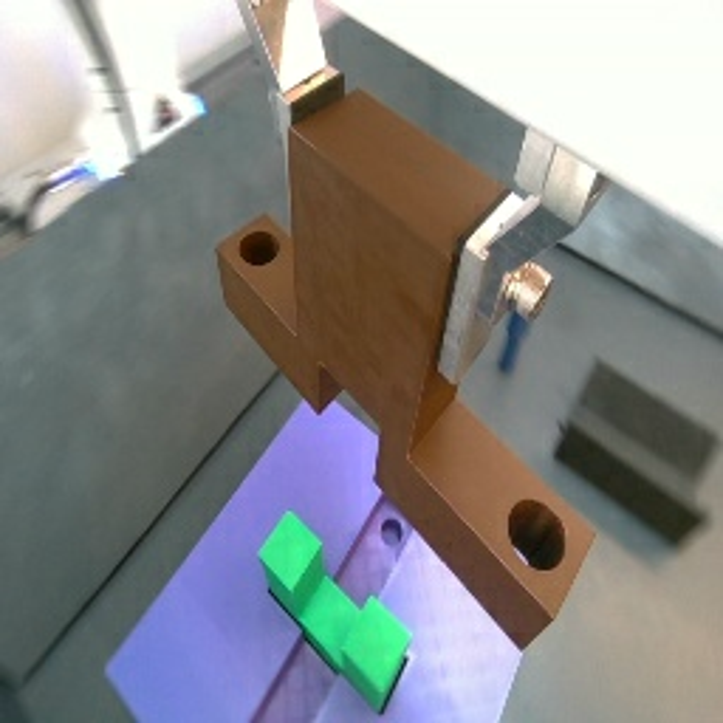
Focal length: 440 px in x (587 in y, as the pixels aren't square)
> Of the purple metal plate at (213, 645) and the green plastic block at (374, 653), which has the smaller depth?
green plastic block
